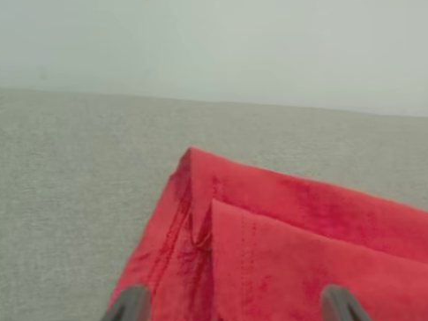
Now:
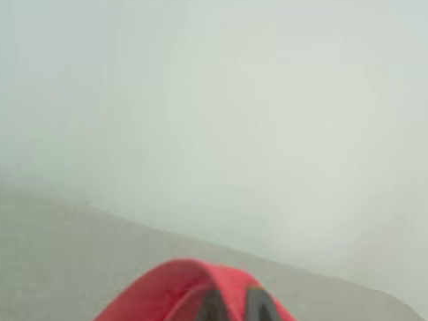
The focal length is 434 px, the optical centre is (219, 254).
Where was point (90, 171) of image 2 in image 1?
[117, 37]
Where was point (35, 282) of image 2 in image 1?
[66, 149]
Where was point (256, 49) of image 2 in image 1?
out of view
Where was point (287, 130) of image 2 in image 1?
out of view
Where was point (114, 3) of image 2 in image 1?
out of view
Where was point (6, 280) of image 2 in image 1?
[32, 152]
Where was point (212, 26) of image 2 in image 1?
out of view
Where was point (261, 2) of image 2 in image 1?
out of view
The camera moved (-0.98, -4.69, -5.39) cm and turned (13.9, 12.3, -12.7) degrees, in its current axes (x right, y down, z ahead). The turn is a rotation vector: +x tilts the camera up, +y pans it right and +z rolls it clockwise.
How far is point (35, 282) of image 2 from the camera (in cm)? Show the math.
Match in image 1: (66, 149)
Lens distortion: small
Without the rotation = (66, 149) rotated by (-13.9, -12.3, 12.7) degrees = (-22, 208)
Parallax in y = 208 - 282 = -74 px
Pixels from centre = 208 - 254 = -46 px
Depth = (focal length * move down - pixels from centre * move ahead) / parallax = (434 * (-4.69) - (-46) * (-5.39)) / (-74) = (-2035.46 - 247.94) / (-74) = -2283.4 / (-74) = 30.9 cm
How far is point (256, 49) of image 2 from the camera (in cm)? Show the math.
Match in image 1: out of view, so can't triangulate
Depth: about 49.8 cm
